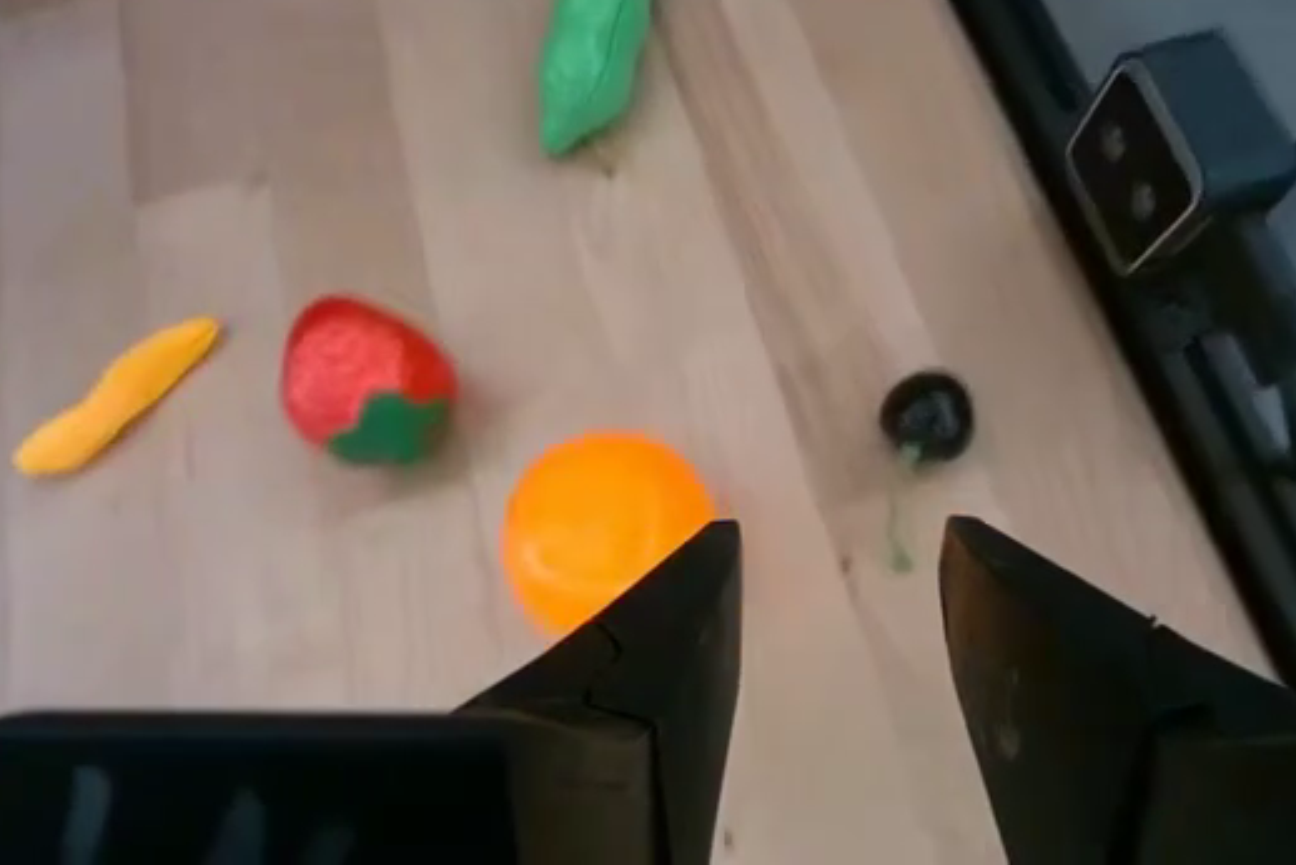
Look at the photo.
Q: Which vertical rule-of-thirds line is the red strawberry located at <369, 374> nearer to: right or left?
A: left
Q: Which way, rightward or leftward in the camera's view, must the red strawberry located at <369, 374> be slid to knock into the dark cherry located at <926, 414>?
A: rightward
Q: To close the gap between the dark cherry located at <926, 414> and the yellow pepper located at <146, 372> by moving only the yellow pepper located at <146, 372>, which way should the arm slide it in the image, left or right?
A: right
